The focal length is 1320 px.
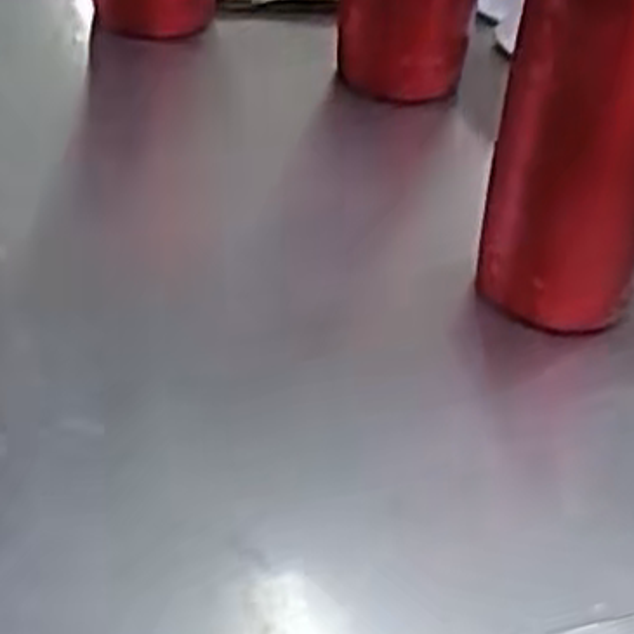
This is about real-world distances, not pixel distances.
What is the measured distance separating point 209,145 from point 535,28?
358mm

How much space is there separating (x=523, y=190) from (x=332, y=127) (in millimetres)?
216

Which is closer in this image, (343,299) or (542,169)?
(542,169)

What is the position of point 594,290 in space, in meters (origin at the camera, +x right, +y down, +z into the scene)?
(0.125, -0.012, 0.594)

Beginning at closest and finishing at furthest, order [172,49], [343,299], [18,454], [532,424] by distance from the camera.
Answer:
[18,454] → [532,424] → [343,299] → [172,49]

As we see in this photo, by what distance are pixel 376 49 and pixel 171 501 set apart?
37.7cm

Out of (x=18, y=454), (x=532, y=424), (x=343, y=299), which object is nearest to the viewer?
(x=18, y=454)

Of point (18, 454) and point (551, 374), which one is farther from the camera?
point (551, 374)

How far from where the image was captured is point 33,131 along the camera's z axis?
82.9cm

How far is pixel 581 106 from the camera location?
540 millimetres

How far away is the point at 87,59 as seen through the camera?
806mm

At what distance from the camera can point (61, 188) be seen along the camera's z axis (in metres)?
0.875

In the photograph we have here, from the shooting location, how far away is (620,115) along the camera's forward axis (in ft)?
1.780

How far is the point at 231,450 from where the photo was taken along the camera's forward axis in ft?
1.707

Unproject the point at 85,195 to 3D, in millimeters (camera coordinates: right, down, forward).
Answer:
(-155, -81, 885)

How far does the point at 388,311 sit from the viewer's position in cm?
62.2

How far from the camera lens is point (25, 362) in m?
0.554

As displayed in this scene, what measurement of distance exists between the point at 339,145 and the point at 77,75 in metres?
0.173

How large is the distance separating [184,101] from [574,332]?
33.9cm

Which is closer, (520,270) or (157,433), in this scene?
(157,433)

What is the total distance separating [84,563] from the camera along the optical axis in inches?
18.22

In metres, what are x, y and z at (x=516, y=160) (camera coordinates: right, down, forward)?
(0.088, -0.069, 0.582)

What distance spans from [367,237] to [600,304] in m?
0.127
